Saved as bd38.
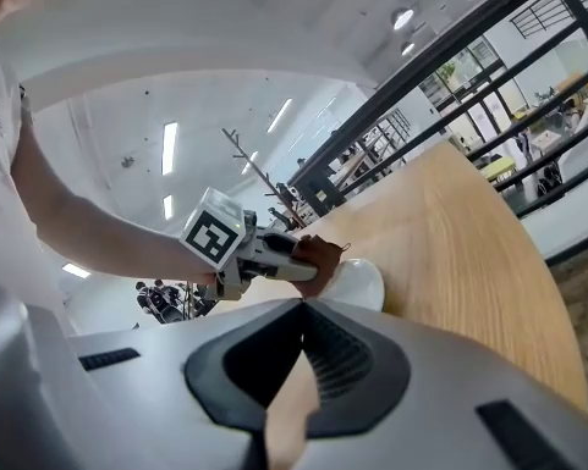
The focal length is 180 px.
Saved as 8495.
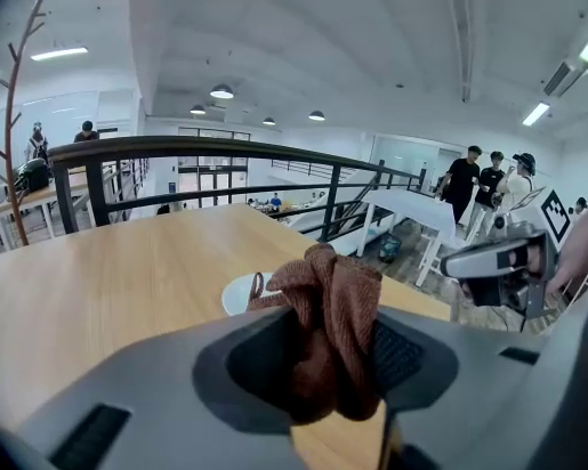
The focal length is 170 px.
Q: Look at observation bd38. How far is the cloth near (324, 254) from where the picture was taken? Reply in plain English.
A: Close to 27.9 cm.
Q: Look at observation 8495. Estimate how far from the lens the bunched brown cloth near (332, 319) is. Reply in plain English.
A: Roughly 8.2 cm.
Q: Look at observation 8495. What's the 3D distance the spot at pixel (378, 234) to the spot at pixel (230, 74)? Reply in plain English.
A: The distance is about 523.8 cm.
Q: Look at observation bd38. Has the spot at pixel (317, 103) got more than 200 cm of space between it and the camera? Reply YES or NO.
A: YES
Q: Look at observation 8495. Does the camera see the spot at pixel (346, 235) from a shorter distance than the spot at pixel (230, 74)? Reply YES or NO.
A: YES
